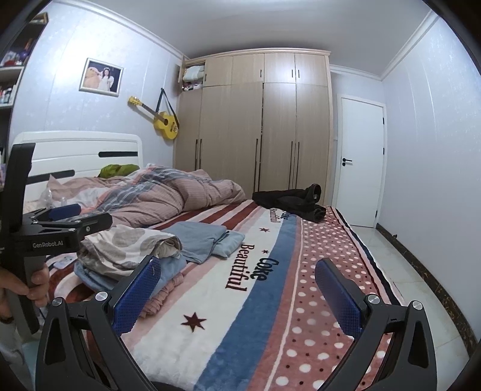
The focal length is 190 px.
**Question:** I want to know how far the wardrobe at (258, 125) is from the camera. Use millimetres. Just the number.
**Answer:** 2109

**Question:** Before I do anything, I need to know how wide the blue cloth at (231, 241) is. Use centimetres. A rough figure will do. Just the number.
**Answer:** 7

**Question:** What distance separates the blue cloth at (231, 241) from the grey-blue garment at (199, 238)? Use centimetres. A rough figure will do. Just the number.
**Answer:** 11

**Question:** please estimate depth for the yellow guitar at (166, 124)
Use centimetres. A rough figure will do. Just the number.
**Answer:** 221

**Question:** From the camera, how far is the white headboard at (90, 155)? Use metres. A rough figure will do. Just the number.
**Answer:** 1.20

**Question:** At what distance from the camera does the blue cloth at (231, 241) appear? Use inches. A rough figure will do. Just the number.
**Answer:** 26

